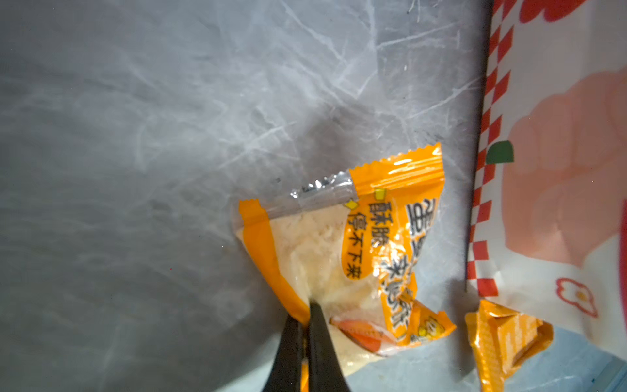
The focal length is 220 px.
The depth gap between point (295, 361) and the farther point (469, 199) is 82 mm.
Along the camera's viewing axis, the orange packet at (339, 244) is 90 mm out.
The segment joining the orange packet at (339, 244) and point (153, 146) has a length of 79 mm.
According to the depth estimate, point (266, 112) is 96 mm from the camera.
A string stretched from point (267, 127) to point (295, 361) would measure 81 mm.
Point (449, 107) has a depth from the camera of 137 mm.
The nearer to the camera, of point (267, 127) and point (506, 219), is point (267, 127).
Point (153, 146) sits 81 mm from the camera.
